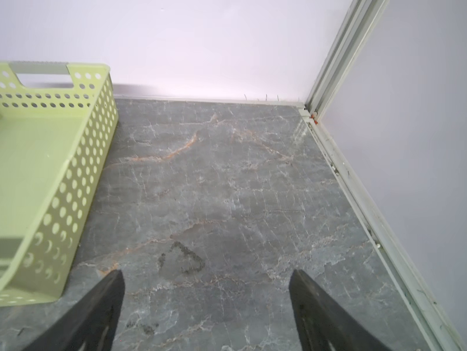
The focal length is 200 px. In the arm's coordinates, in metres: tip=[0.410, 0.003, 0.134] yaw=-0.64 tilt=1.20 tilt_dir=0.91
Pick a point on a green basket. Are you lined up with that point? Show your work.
Green basket: pixel (17, 143)
Spot straight below the gripper: (199, 319)
Error right in the image ≈ -0.278 m
Error up in the image ≈ 0.202 m
Image right, in the arm's axes = (cos(yaw), sin(yaw)) = (cos(-0.64), sin(-0.64)) = (0.802, -0.597)
Image up, in the arm's axes = (-sin(yaw), cos(yaw)) = (0.597, 0.802)
Move = error right × image right + error up × image up = -0.278 × (0.802, -0.597) + 0.202 × (0.597, 0.802) = (-0.102, 0.328) m
New position = tip + move = (0.410, 0.003) + (-0.102, 0.328) = (0.308, 0.331) m
Length of the move = √((-0.102)² + 0.328²) = 0.343 m
Lined up (within 0.02 m)? 0.343 ≥ 0.02, so no
